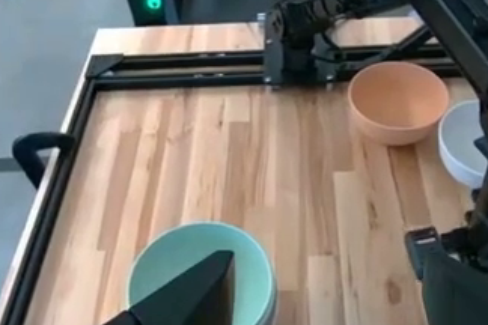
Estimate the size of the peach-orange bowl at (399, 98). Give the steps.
Actual span: about 14.9 cm
Opposite edges: (350, 103), (448, 103)
Span in the image = 448 - 350 = 98 px
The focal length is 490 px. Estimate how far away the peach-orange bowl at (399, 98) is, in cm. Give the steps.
Depth = focal length * actual span / span in the image = 490 * 14.9 / 98 = 74.5 cm
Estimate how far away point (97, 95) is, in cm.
86.0
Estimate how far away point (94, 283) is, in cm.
64.0
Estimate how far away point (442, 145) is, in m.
0.67
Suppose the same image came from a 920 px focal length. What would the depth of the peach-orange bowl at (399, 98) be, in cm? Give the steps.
Depth = focal length * actual span / span in the image = 920 * 14.9 / 98 = 139.9 cm
